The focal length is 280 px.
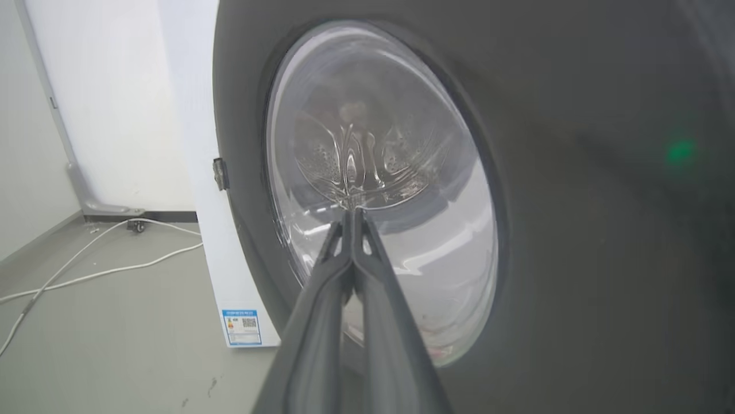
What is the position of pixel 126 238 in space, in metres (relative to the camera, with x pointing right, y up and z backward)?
(-0.864, -0.141, -0.996)

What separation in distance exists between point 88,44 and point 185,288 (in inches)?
30.90

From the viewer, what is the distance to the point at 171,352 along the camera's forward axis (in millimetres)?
622

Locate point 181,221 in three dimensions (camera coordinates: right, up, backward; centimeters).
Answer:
(-72.3, -8.6, -110.1)

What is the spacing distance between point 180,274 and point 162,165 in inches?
16.14

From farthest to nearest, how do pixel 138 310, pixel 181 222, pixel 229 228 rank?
pixel 181 222, pixel 138 310, pixel 229 228

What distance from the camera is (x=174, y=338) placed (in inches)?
25.73

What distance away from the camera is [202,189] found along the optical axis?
0.441 meters

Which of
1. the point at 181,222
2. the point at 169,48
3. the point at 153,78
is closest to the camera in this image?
the point at 169,48

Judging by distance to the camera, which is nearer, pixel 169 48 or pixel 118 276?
pixel 169 48

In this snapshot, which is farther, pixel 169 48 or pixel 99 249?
pixel 99 249

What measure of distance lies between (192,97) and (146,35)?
674mm

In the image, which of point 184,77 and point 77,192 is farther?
point 77,192

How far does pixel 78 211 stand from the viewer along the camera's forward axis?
99.7 cm

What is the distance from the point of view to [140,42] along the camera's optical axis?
804 millimetres

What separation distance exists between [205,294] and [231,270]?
1.186ft

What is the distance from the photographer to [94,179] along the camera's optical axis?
98.4 cm

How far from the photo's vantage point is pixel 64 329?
0.653 meters

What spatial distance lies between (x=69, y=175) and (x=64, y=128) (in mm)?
165

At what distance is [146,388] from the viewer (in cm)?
54.7

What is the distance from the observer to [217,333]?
26.46 inches

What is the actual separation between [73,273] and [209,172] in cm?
80.8

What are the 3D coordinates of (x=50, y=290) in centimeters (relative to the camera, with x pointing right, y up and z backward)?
(-90.4, -26.1, -75.9)
